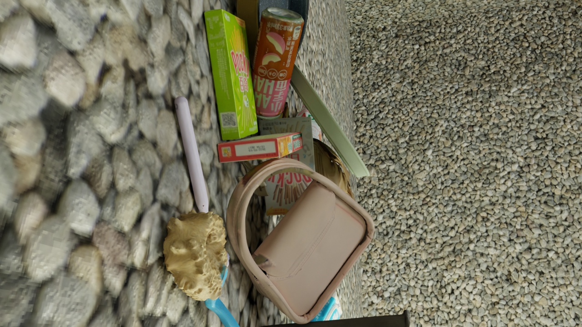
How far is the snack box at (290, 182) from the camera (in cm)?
67.9
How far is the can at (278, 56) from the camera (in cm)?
58.7
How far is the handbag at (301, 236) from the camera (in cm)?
57.4
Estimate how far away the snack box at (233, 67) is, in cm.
54.3
